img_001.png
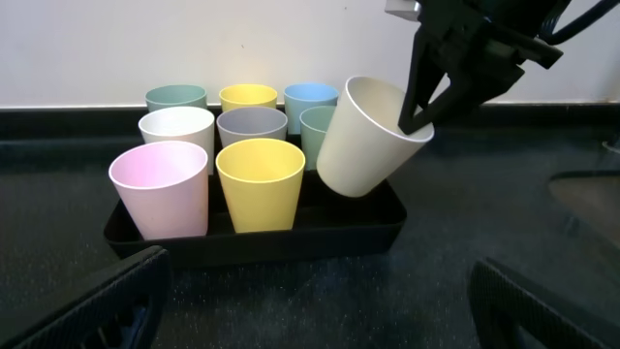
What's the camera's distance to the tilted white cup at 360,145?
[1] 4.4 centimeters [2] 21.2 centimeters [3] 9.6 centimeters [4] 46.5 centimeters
[2]

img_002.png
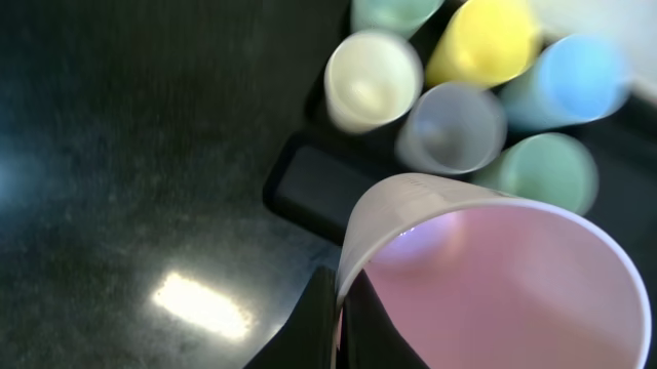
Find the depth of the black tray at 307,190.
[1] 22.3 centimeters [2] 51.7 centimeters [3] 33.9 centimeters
[3]

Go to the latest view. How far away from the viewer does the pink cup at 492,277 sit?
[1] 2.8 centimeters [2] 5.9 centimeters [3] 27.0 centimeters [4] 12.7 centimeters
[4]

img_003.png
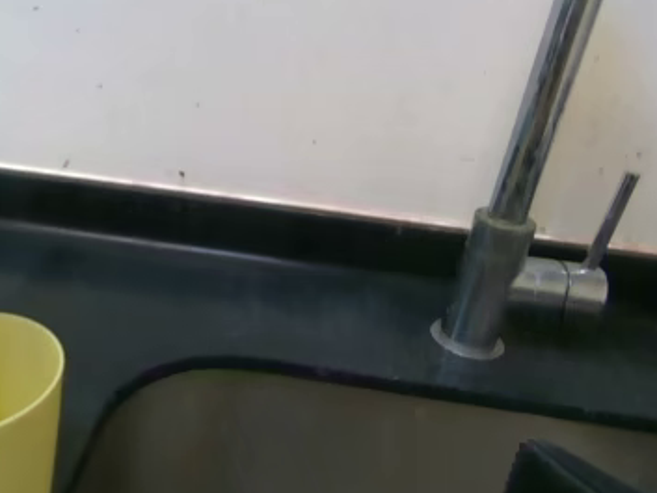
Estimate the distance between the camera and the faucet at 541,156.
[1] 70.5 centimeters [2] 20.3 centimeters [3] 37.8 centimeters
[3]

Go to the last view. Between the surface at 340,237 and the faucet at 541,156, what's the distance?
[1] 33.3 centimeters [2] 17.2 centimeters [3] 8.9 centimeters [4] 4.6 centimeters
[2]

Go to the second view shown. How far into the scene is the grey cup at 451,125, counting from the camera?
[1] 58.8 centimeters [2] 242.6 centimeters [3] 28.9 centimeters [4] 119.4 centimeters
[3]

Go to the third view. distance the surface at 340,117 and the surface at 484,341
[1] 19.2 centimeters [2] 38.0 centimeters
[1]

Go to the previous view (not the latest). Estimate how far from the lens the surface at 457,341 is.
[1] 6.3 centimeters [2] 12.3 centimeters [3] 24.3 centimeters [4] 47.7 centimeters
[2]

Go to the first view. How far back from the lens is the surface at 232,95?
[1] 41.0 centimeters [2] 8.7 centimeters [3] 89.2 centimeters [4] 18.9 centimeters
[1]

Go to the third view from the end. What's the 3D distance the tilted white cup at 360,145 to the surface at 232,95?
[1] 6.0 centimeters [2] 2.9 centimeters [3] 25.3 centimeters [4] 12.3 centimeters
[3]

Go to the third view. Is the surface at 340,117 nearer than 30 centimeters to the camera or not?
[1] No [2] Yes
[1]

